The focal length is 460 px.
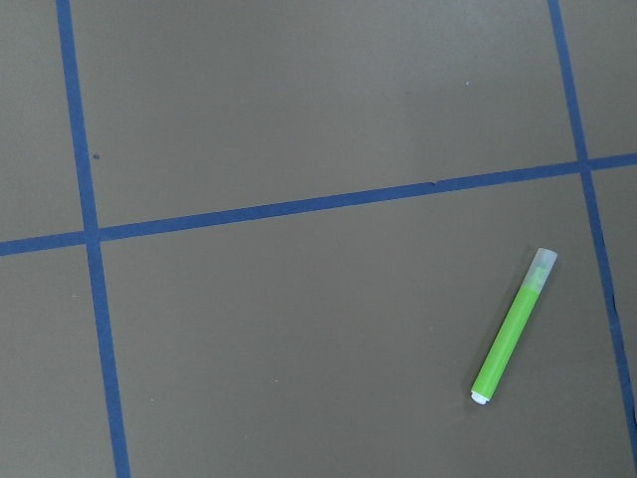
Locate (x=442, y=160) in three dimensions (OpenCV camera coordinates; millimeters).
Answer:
(102, -66, 382)

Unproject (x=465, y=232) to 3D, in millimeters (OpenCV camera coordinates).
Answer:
(121, -7, 380)

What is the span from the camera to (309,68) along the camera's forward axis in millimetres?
375

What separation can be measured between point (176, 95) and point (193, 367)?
0.212 meters

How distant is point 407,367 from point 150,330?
201 millimetres

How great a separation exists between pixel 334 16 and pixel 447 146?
142 millimetres

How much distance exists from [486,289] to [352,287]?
111 mm

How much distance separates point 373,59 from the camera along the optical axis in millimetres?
382

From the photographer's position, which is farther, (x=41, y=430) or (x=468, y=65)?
(x=468, y=65)

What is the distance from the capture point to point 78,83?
0.354m

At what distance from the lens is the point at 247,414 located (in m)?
0.352

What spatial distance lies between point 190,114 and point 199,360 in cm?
19.1

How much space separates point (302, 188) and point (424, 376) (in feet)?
0.588

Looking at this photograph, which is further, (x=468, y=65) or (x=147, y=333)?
(x=468, y=65)

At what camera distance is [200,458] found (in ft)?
1.136

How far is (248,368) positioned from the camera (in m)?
0.354

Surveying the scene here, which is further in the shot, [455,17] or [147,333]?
[455,17]

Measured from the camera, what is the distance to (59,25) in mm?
356

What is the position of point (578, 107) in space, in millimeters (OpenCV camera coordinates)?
(225, -116, 399)

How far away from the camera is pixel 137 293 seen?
0.349m

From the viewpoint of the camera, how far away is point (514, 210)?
0.386 m
